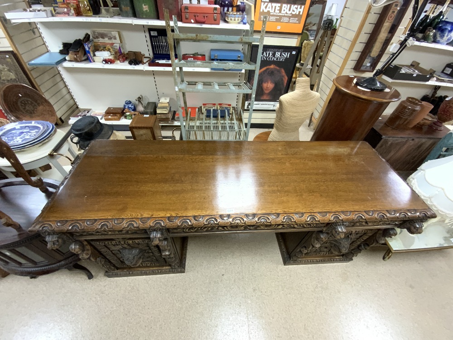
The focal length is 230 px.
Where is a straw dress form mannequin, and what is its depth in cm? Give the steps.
Position in the image: (294, 111)
Opposite edges: (277, 140), (309, 78)
Span in the image = √((309 - 277)² + (140 - 78)²) = 70 px
Physical span ≈ 56.6 cm
Depth = focal length · physical span / span in the image = 230 · 56.6 / 70 = 186.0 cm
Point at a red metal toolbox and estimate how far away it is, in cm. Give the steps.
Position in the image: (200, 13)
Opposite edges: (180, 12), (219, 15)
Span in the image = √((219 - 180)² + (15 - 12)²) = 39 px
Physical span ≈ 35.2 cm
Depth = focal length · physical span / span in the image = 230 · 35.2 / 39 = 207.6 cm
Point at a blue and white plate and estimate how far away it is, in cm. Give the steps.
Position in the image: (39, 139)
Opposite edges: (14, 150), (55, 128)
Span in the image = √((55 - 14)² + (150 - 128)²) = 47 px
Physical span ≈ 35.5 cm
Depth = focal length · physical span / span in the image = 230 · 35.5 / 47 = 173.7 cm
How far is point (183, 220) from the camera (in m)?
1.257
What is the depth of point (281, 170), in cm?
154.8
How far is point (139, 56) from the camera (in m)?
2.558
